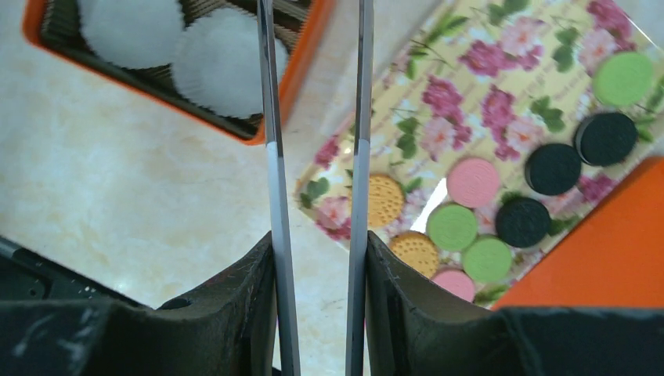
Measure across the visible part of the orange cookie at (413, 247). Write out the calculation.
Real span ≈ 4.7 cm
Edge pixels: (397, 236), (438, 265)
Span in the image = √((438 − 397)² + (265 − 236)²) = 50 px
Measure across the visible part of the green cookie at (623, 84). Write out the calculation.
Real span ≈ 4.4 cm
Edge pixels: (623, 52), (623, 106)
Span in the image = 106 − 52 = 54 px
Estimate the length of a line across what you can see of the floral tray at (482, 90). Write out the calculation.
Real span ≈ 21.8 cm
Edge pixels: (413, 36), (589, 211)
Span in the image = √((589 − 413)² + (211 − 36)²) = 248 px
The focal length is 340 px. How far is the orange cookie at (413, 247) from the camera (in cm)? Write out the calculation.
Distance from the camera = focal length × real span / span in the image = 340 × 4.7 / 50 = 32.0 cm
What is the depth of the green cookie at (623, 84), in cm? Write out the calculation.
Distance from the camera = focal length × real span / span in the image = 340 × 4.4 / 54 = 27.7 cm
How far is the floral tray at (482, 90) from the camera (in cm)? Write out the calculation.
Distance from the camera = focal length × real span / span in the image = 340 × 21.8 / 248 = 29.9 cm
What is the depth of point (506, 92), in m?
0.293
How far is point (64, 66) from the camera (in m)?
0.314
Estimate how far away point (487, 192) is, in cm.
30.0
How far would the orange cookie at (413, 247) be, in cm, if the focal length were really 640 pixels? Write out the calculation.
Distance from the camera = focal length × real span / span in the image = 640 × 4.7 / 50 = 60.2 cm
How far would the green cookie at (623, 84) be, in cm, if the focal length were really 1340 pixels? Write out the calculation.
Distance from the camera = focal length × real span / span in the image = 1340 × 4.4 / 54 = 109.2 cm
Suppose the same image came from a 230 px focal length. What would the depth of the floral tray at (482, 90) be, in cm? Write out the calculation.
Distance from the camera = focal length × real span / span in the image = 230 × 21.8 / 248 = 20.2 cm
